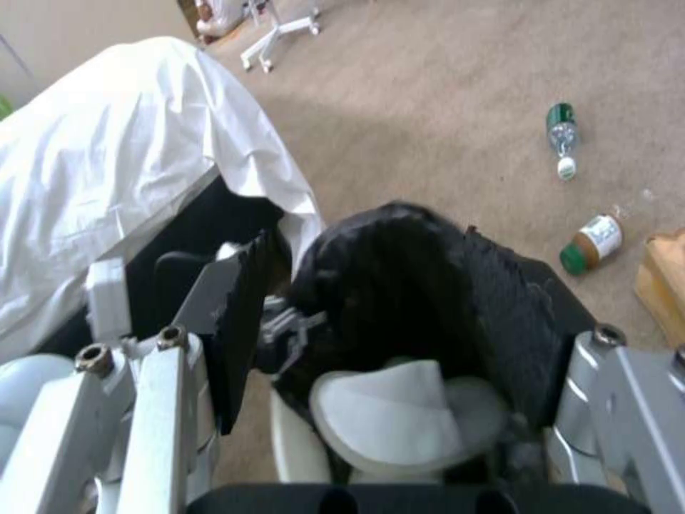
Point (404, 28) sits 1.66 metres from the camera.
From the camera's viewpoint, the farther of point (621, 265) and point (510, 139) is point (510, 139).
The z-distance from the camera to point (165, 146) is 0.61 metres.
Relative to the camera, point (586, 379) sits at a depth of 0.08 metres.
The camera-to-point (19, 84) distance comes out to 2.84 metres.
